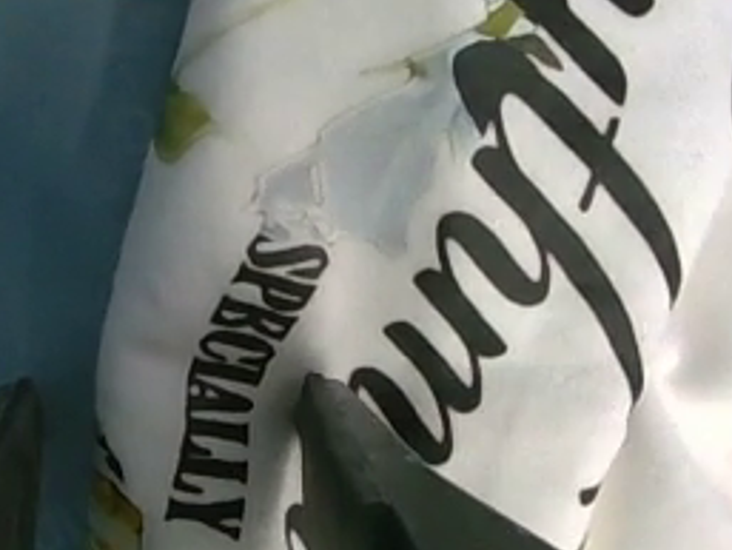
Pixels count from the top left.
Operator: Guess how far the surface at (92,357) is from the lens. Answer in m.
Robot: About 0.153 metres.
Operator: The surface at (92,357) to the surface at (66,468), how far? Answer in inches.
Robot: About 0.7 inches.
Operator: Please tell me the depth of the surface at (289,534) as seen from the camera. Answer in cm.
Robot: About 14.4 centimetres.
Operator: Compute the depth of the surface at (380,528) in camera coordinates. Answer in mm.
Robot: About 95 millimetres.
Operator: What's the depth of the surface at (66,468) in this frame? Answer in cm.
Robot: About 15.5 centimetres.
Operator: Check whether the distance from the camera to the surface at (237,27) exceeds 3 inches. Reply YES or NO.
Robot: YES.
